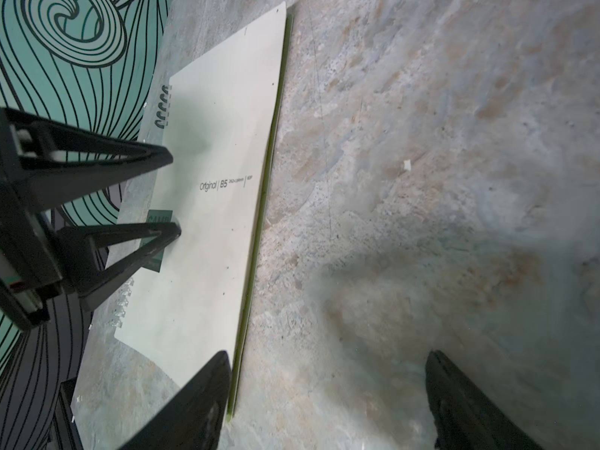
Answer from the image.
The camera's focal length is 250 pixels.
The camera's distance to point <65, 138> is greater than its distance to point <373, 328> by 6 cm.
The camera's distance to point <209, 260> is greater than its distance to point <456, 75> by 10 cm.
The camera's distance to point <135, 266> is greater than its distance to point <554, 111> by 13 cm.
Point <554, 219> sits 8 cm from the camera.
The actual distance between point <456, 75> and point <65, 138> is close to 23 cm.
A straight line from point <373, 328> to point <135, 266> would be 19 cm long.
